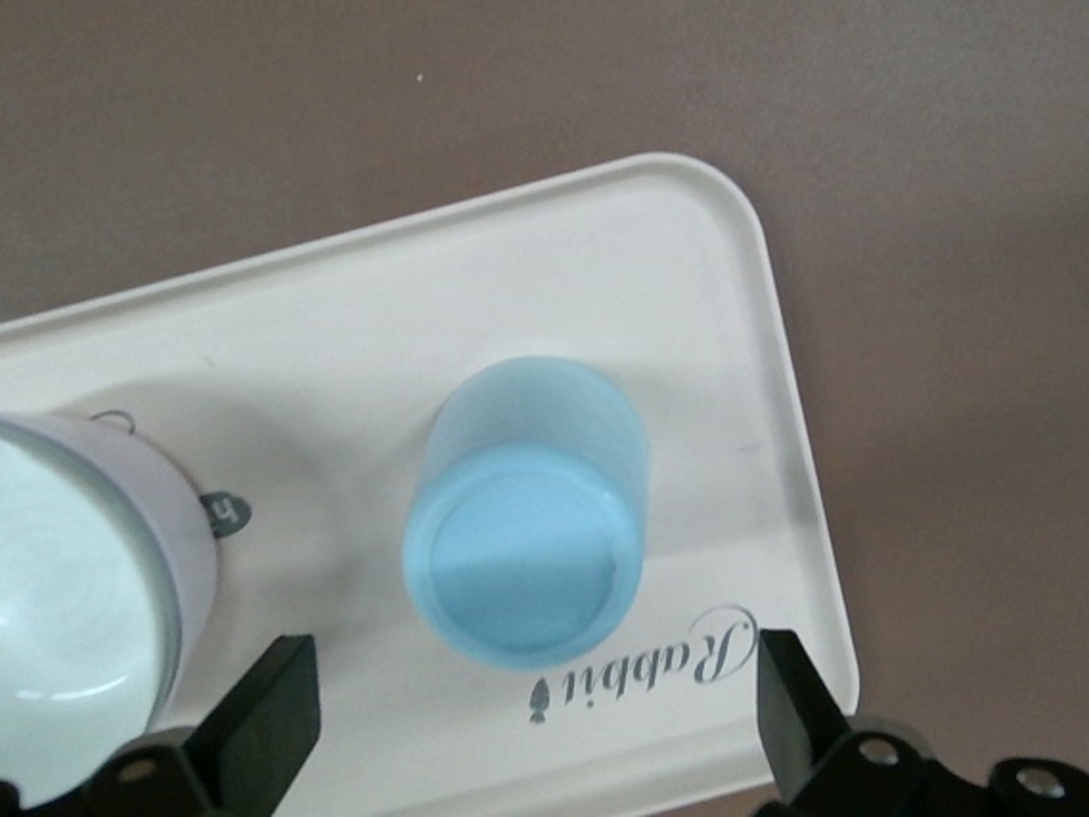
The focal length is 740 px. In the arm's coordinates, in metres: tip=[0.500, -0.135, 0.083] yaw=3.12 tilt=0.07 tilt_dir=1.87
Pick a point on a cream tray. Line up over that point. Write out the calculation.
Cream tray: at (774, 379)
Going straight down, the gripper lands at: (542, 628)
Offset right in the picture ≈ 0.075 m
Offset up in the picture ≈ 0.043 m
Picture right, in the arm's axes = (cos(yaw), sin(yaw)) = (cos(3.12), sin(3.12)) = (-1.000, 0.022)
Picture up, in the arm's axes = (-sin(yaw), cos(yaw)) = (-0.022, -1.000)
Move = offset right · picture right + offset up · picture up = 0.075 · (-1.000, 0.022) + 0.043 · (-0.022, -1.000) = (-0.076, -0.041) m
Goal = tip + move = (0.500, -0.135) + (-0.076, -0.041) = (0.424, -0.176) m
Distance to move = √((-0.076)² + (-0.041)²) = 0.086 m
Lined up to begin with (within 0.02 m)? 0.086 ≥ 0.02, so no
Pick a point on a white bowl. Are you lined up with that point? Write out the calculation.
White bowl: at (56, 597)
Going straight down, the gripper lands at: (542, 628)
Offset right in the picture ≈ -0.159 m
Offset up in the picture ≈ -0.019 m (as if seen from straight overhead; perspective puts the point's pixel above the landing spot)
Picture right, in the arm's axes = (cos(yaw), sin(yaw)) = (cos(3.12), sin(3.12)) = (-1.000, 0.022)
Picture up, in the arm's axes = (-sin(yaw), cos(yaw)) = (-0.022, -1.000)
Move = offset right · picture right + offset up · picture up = -0.159 · (-1.000, 0.022) + (-0.019) · (-0.022, -1.000) = (0.159, 0.016) m
Goal = tip + move = (0.500, -0.135) + (0.159, 0.016) = (0.659, -0.119) m
Distance to move = √(0.159² + 0.016²) = 0.160 m
Lined up (within 0.02 m)? 0.160 ≥ 0.02, so no
